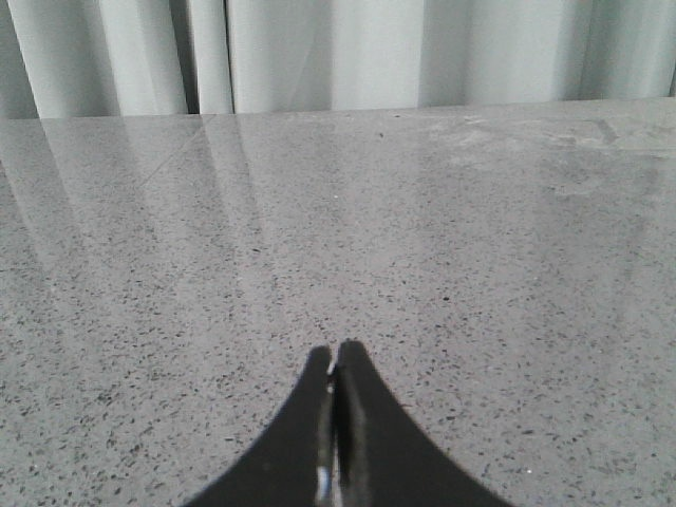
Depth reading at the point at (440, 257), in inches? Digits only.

12.4

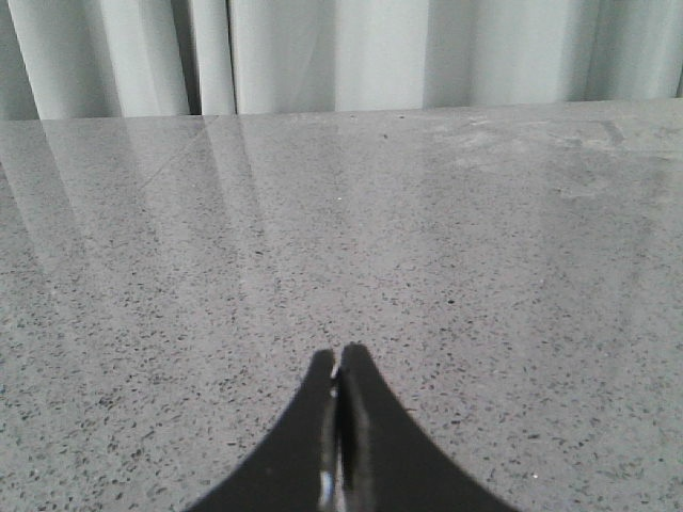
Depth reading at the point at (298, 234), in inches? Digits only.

14.0

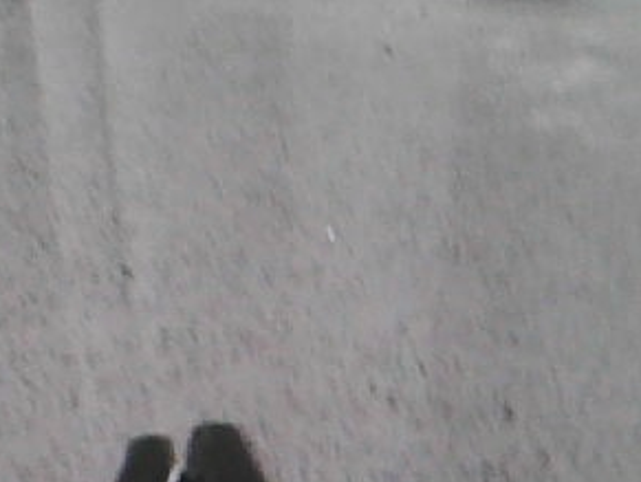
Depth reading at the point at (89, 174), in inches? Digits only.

16.1

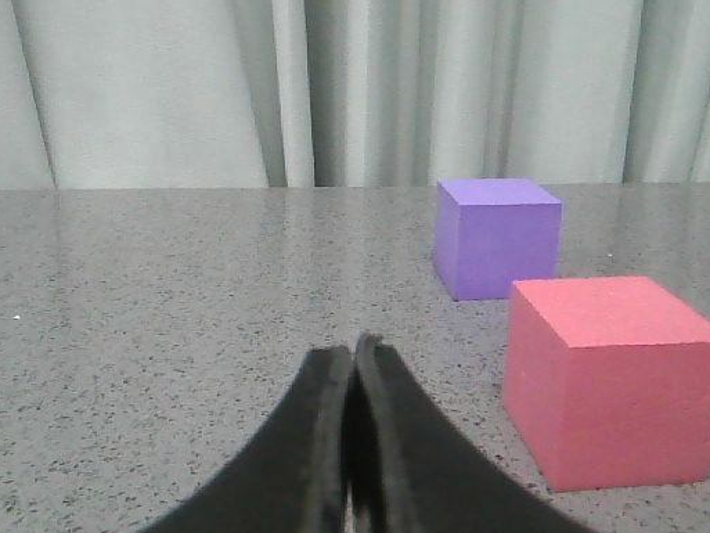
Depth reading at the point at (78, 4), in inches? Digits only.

23.0

